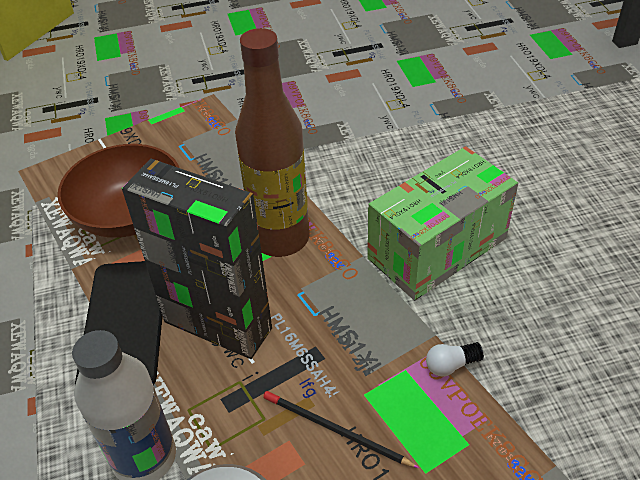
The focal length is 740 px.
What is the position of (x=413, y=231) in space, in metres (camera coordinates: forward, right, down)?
(0.656, 0.082, -0.007)

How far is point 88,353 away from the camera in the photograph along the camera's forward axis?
491mm

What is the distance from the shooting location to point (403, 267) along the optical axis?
68.7cm

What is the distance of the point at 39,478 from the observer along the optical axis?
59.6cm

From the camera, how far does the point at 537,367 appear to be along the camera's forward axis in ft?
2.127

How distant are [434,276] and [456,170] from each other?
10.3 cm

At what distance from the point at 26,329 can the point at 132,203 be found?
1.007 metres

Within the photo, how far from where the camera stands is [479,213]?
2.231ft

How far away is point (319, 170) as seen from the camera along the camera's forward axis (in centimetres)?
83.1

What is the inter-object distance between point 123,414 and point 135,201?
0.528ft

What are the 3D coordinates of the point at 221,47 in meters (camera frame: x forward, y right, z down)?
(2.108, -0.279, -0.545)

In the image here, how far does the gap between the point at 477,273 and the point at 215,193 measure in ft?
0.955

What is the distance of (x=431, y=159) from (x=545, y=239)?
0.530 feet

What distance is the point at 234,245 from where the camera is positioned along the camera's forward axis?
558 millimetres

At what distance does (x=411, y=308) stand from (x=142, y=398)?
0.278 m

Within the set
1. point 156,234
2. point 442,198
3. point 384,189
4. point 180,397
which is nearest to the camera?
point 156,234

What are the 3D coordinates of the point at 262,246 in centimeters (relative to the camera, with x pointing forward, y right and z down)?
(74.1, -5.7, 0.6)

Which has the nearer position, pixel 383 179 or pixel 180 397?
pixel 180 397

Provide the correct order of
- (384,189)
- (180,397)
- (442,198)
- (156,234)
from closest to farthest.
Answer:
(156,234) → (180,397) → (442,198) → (384,189)

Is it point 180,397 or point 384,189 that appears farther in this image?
point 384,189

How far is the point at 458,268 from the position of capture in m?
0.720

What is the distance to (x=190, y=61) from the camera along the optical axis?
2.066 m

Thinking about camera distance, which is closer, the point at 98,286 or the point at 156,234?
the point at 156,234
